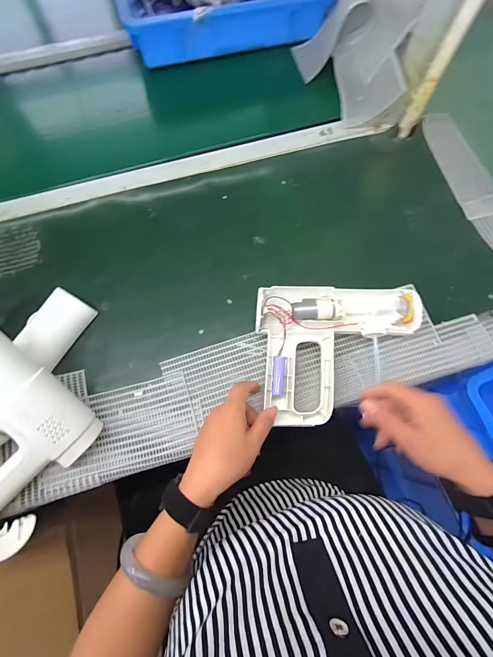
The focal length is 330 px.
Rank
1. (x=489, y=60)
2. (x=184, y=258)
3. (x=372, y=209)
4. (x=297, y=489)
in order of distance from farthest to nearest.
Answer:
(x=489, y=60), (x=372, y=209), (x=184, y=258), (x=297, y=489)

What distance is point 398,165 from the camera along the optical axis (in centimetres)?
53.6

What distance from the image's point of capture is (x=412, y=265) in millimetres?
504

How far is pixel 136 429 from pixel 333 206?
1.485 feet

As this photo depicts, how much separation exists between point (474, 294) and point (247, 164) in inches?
15.96

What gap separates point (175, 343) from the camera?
45.4cm

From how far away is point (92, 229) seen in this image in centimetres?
48.6

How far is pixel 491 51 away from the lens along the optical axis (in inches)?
58.47

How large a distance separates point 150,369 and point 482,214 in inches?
21.86

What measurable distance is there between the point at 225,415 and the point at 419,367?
274 mm

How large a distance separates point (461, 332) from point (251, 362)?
29.8 cm

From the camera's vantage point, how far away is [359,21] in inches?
21.40

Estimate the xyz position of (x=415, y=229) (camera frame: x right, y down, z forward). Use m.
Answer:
(0.265, -0.155, 0.511)

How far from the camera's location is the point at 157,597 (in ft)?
0.972

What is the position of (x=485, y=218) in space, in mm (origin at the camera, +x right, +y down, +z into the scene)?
(372, -171, 509)

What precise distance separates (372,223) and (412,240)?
0.067 m

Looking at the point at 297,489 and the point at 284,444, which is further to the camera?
the point at 284,444

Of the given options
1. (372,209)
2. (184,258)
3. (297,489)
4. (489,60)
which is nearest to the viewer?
(297,489)

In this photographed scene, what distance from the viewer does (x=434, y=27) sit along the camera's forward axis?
43.3 centimetres

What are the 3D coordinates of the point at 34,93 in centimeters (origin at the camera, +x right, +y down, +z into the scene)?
(-103.8, -115.4, 160.6)

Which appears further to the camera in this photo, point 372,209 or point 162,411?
point 372,209

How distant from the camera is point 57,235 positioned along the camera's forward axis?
49.0 cm

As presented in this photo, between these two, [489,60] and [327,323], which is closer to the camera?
[327,323]
